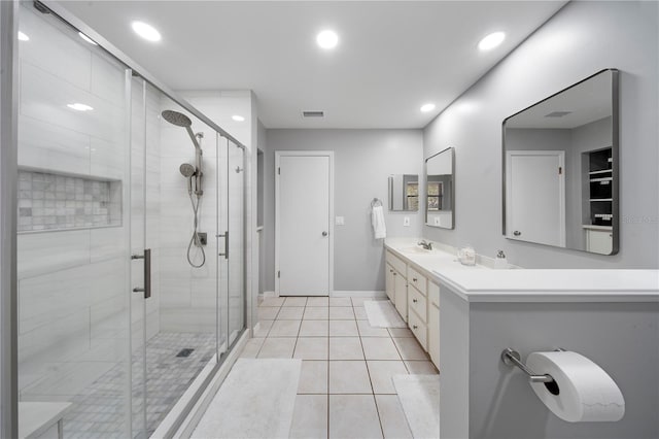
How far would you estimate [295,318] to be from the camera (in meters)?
3.07

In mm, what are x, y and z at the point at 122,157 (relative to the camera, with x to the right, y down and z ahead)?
(-1016, -305, 1231)

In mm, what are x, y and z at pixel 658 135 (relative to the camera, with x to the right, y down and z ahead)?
(1316, -336, 1006)

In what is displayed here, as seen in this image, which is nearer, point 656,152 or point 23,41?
point 23,41

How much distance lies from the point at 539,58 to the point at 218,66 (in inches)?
92.6

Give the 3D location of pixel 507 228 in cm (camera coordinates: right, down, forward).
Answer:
(135, 7, 191)

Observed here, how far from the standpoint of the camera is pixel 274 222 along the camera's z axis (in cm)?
377

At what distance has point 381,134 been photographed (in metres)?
3.72

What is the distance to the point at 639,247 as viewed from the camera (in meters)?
1.08

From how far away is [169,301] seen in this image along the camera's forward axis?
5.65ft

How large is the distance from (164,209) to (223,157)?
0.82 m

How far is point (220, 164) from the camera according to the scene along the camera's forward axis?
221cm

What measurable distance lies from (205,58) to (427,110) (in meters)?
2.41

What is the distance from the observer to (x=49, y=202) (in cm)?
99

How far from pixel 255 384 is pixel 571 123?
8.65 feet

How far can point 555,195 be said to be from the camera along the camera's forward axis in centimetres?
150

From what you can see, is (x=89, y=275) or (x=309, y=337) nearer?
(x=89, y=275)

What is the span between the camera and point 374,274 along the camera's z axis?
3756 millimetres

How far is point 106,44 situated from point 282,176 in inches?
108

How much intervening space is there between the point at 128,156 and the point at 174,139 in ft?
1.86

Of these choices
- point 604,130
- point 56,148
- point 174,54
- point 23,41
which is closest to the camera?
point 23,41

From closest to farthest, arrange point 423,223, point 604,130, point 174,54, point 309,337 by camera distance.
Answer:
point 604,130, point 174,54, point 309,337, point 423,223

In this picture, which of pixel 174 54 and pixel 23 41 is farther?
pixel 174 54
